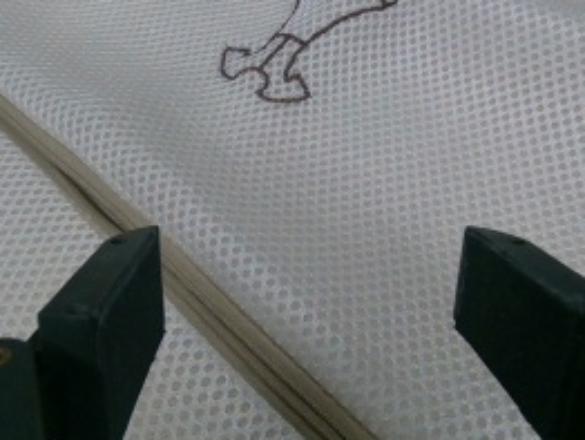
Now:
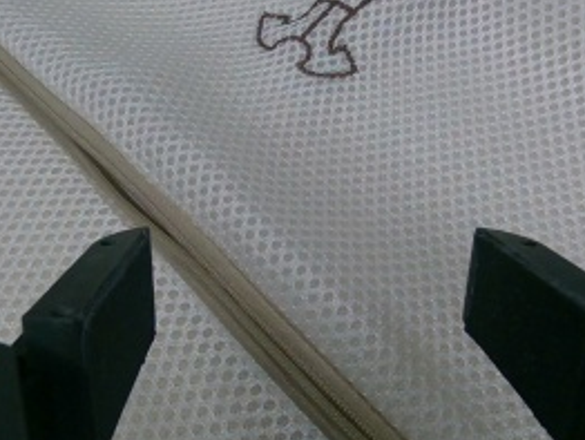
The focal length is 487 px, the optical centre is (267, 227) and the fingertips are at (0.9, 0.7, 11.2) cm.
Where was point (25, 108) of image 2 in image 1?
[8, 136]
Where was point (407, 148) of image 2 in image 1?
[355, 163]
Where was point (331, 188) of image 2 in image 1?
[288, 200]
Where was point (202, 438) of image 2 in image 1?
[185, 439]
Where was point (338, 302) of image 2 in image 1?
[304, 310]
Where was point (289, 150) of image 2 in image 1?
[249, 168]
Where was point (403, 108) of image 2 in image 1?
[351, 128]
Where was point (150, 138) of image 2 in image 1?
[123, 160]
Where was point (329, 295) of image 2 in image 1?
[296, 304]
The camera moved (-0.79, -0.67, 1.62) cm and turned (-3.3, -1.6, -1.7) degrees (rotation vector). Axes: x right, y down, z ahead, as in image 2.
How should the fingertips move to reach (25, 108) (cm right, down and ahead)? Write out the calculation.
Same point in image 1: (8, 136)
Lens distortion: small
With the camera's turn undone = (8, 136) rotated by (3.3, 1.6, 1.7) degrees = (25, 101)
Shift in y = 101 − 108 = -7 px, too small to triangulate
Depth by eye ≈ 17.4 cm
Right of the camera = (x − centre x) × depth ÷ focal length = (25 − 267) × 17.4 ÷ 487 = -8.6 cm
Down from the camera = (y − centre y) × depth ÷ focal length = (108 − 227) × 17.4 ÷ 487 = -4.3 cm
From the fingertips = (right, down, depth) − fingertips = (-8.6, -4.3, 17.4) − (0.9, 0.7, 11.2) = (-9.5, -5.0, 6.2) cm
Between the fingers? no
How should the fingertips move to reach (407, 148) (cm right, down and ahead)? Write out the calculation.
Same point in image 1: (355, 163)
Lens distortion: small
With the camera's turn undone = (355, 163) rotated by (3.3, 1.6, 1.7) degrees = (372, 137)
Shift in x = 372 − 407 = -35 px
Pixels from centre = 372 − 267 = 105 px
Depth = (focal length × move right − pixels from centre × move ahead) ÷ shift = (487 × (-0.79) − 105 × 1.62) ÷ (-35) = (-384.73 − 170.1) ÷ (-35) = -554.83 ÷ (-35) = 15.9 cm
Right of the camera = (x − centre x) × depth ÷ focal length = (407 − 267) × 15.9 ÷ 487 = 4.6 cm
Down from the camera = (y − centre y) × depth ÷ focal length = (148 − 227) × 15.9 ÷ 487 = -2.6 cm
From the fingertips = (right, down, depth) − fingertips = (4.6, -2.6, 15.9) − (0.9, 0.7, 11.2) = (3.7, -3.3, 4.7) cm
Between the fingers? no
